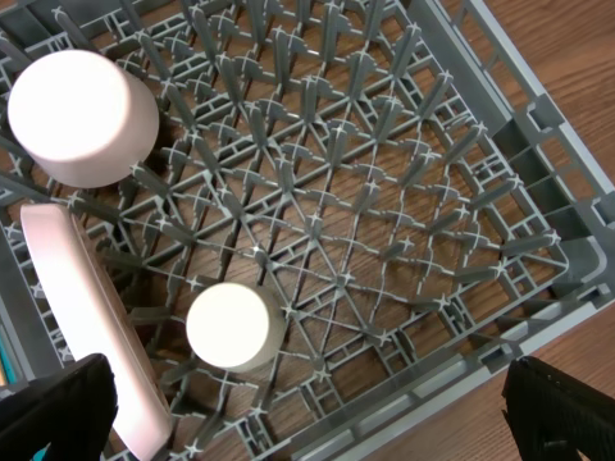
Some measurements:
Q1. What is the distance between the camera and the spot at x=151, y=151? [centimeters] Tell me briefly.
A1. The estimated depth of the spot at x=151, y=151 from the camera is 41.4 cm.

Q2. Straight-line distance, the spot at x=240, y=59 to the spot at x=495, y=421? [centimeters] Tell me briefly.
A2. As the crow flies, the spot at x=240, y=59 to the spot at x=495, y=421 is 42.7 cm.

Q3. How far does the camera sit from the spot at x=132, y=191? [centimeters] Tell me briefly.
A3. The spot at x=132, y=191 appears at a camera distance of 40.6 cm.

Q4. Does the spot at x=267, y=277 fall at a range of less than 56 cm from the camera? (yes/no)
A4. Yes

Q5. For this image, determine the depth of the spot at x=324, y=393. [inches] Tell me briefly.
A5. The spot at x=324, y=393 has a depth from the camera of 14.9 in.

